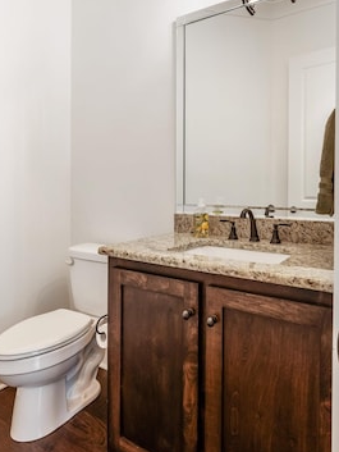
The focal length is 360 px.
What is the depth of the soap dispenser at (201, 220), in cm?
187.9
